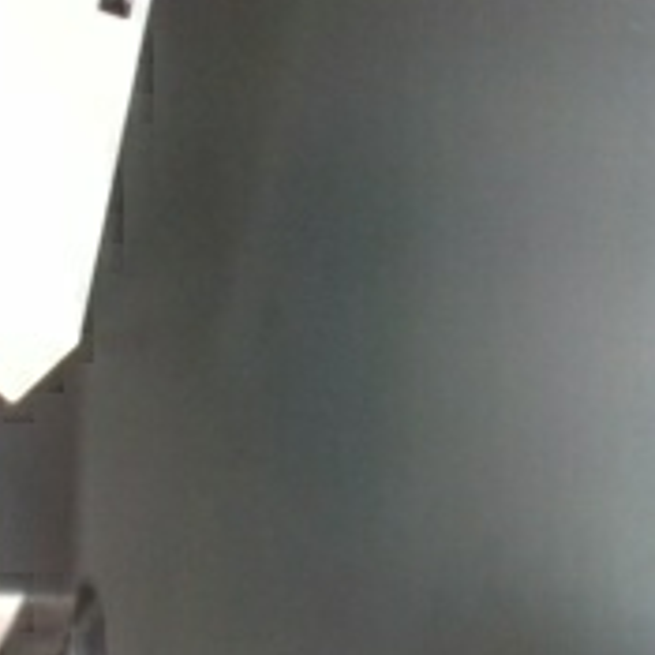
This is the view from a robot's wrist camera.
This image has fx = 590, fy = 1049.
<question>Estimate the distance between the camera and pixel (84, 394). (Unit: cm) Answer in a sentence.</question>
<answer>It's roughly 16.7cm from the lens.</answer>
<question>How much distance separates the camera from pixel (615, 634), in cm? Tell me briefly.</question>
<answer>About 16.5cm from the camera.</answer>
<question>Please report the distance between the lens and pixel (615, 248). (Unit: cm) Tell me briefly.</question>
<answer>Roughly 15.4cm.</answer>
<question>Which object lies further away from the lens, pixel (514, 267) or pixel (24, 95)? Answer in a sentence.</question>
<answer>That's pixel (514, 267).</answer>
<question>how far apart pixel (615, 634) and pixel (245, 417)
(Unit: cm) Answer in a sentence.</question>
<answer>It's about 11.1cm.</answer>
<question>How far away from the viewer does pixel (245, 417) sit, in cm? Answer in a sentence.</question>
<answer>It's 16.7cm away.</answer>
<question>From where this photo was taken, how far away is pixel (189, 589), in cm? Answer in a sentence.</question>
<answer>I'd say 17.3cm.</answer>
<question>Give me the direct distance from pixel (514, 267) to pixel (615, 248). (Unit: cm) Tell me briefly.</question>
<answer>Just about 2.7cm.</answer>
